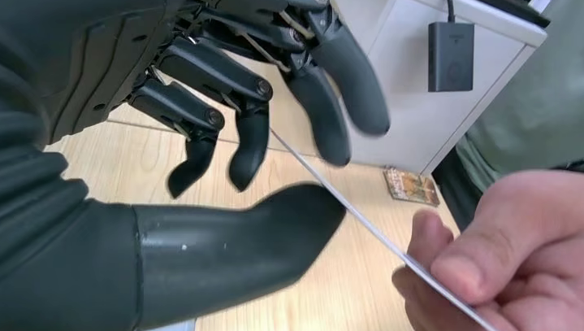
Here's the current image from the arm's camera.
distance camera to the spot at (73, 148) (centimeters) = 35.7
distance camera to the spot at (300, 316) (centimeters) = 30.2
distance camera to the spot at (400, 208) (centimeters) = 44.1
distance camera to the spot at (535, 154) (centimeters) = 59.4
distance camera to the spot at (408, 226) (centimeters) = 42.2
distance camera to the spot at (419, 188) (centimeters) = 47.7
